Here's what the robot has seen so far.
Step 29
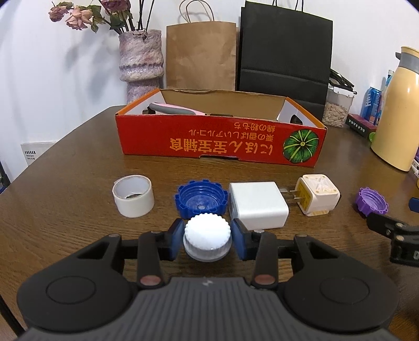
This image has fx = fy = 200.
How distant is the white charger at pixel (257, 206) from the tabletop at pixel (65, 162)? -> 0.326m
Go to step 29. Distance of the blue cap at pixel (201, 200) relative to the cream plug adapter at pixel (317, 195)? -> 0.127m
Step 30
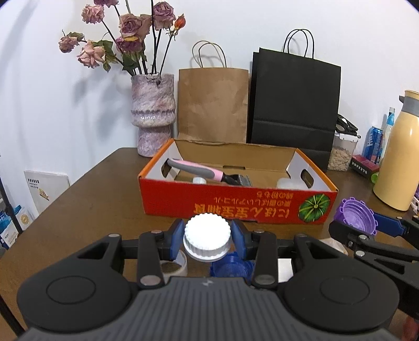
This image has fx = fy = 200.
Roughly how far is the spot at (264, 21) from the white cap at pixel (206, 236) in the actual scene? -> 0.629m
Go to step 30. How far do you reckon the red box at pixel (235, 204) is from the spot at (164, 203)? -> 0.110m
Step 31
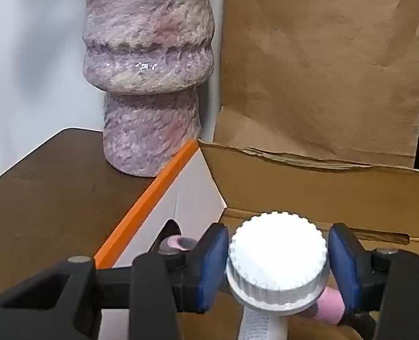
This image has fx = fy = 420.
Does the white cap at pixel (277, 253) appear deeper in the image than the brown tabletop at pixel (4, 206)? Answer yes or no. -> no
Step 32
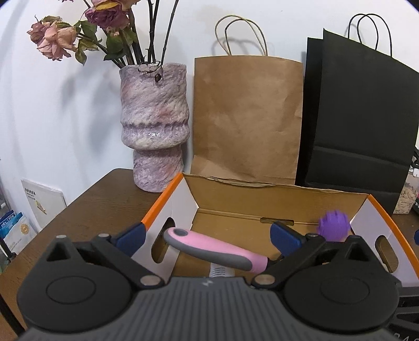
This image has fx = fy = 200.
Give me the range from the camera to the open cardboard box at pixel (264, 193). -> 0.289m
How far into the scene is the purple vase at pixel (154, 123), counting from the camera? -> 0.300m
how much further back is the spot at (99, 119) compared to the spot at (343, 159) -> 0.180m
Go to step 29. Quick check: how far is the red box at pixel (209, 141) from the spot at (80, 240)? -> 0.213m
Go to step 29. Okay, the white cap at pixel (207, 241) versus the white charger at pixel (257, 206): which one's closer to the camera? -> the white cap
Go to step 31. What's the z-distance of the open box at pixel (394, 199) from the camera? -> 0.315m
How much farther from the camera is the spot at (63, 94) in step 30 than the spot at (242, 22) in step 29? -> 0.200m
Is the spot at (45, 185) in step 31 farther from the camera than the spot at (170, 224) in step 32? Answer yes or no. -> yes
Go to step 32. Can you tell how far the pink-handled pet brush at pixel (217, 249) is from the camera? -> 0.182m
